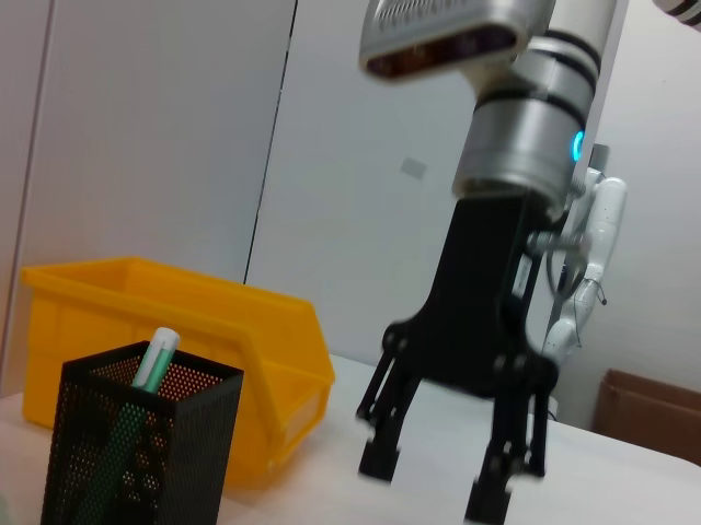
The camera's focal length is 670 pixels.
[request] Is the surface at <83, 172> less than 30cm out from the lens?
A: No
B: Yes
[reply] A: No
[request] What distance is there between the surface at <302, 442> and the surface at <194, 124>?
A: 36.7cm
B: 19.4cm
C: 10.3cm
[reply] A: 36.7cm
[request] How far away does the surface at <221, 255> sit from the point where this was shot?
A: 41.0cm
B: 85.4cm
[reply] B: 85.4cm
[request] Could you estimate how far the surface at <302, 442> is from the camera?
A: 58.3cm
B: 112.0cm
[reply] A: 58.3cm
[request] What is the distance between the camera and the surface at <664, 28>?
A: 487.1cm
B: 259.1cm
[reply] B: 259.1cm
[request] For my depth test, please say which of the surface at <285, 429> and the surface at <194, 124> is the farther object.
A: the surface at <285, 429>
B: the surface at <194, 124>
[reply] B: the surface at <194, 124>
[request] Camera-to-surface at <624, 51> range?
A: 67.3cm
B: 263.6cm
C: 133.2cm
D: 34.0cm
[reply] B: 263.6cm
